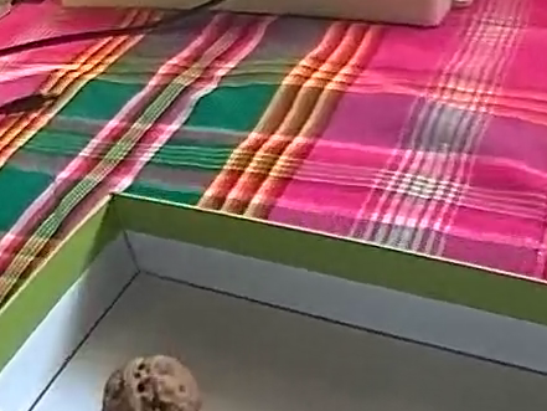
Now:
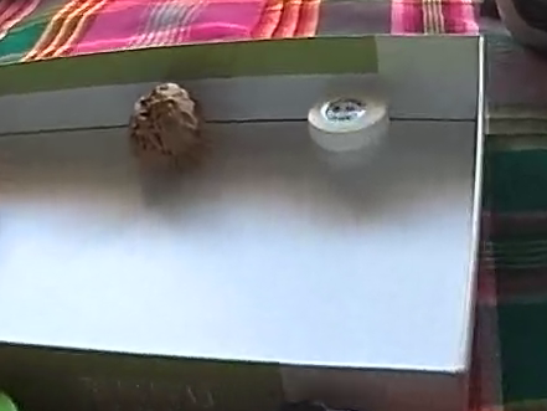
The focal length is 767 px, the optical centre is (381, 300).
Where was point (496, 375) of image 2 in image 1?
out of view
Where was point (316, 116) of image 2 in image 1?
out of view
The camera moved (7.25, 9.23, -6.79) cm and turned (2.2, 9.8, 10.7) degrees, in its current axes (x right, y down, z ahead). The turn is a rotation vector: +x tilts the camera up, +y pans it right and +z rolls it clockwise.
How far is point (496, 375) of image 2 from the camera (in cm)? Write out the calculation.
In image 1: out of view, so can't triangulate
Estimated depth: about 19.4 cm
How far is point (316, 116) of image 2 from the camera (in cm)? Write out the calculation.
In image 1: out of view, so can't triangulate
Estimated depth: about 24.9 cm
